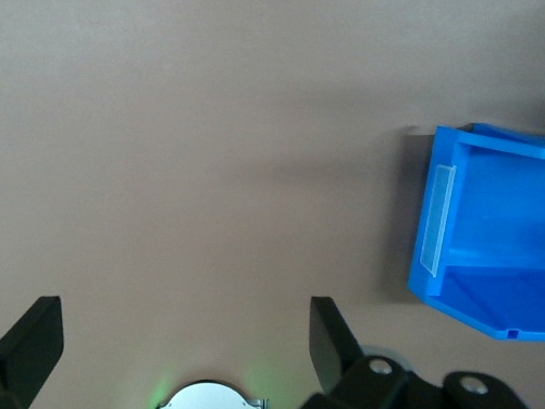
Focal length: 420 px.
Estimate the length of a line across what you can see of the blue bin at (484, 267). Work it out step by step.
Actual span ≈ 27.0 cm
Edges: (482, 124), (482, 331)
Span in pixels = 331 - 124 = 207 px
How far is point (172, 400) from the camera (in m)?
0.715
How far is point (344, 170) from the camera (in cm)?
60.7
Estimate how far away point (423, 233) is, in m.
0.603
